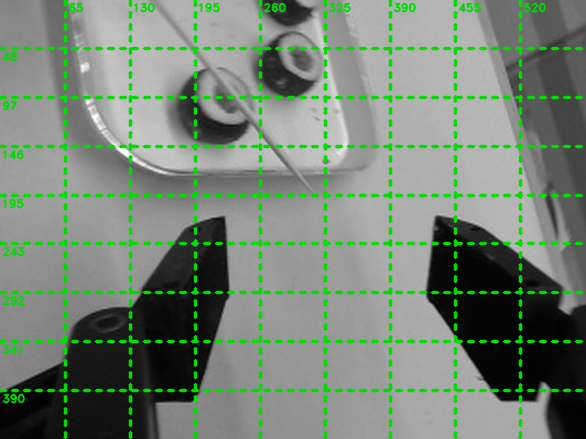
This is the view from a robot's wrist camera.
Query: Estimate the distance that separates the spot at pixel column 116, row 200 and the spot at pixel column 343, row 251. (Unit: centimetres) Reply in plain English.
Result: The Euclidean distance from the spot at pixel column 116, row 200 to the spot at pixel column 343, row 251 measures 11.5 centimeters.
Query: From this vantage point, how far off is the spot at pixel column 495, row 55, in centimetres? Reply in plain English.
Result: The range from the camera to the spot at pixel column 495, row 55 is 43.8 centimeters.
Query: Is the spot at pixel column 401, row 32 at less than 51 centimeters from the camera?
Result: Yes.
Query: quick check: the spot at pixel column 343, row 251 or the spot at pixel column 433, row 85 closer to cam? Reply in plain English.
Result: Of the spot at pixel column 343, row 251 and the spot at pixel column 433, row 85, the lower depth value goes to the spot at pixel column 343, row 251.
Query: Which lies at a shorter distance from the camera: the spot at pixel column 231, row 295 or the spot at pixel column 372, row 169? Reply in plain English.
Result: Of the spot at pixel column 372, row 169 and the spot at pixel column 231, row 295, the one nearer the lens is the spot at pixel column 231, row 295.
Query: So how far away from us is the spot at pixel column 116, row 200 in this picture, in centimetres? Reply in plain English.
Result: Along the camera's viewing axis, the spot at pixel column 116, row 200 is 14.6 centimeters out.
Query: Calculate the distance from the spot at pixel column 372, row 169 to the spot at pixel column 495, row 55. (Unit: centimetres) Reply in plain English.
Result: The estimated distance from the spot at pixel column 495, row 55 to the spot at pixel column 372, row 169 is 30.3 centimeters.
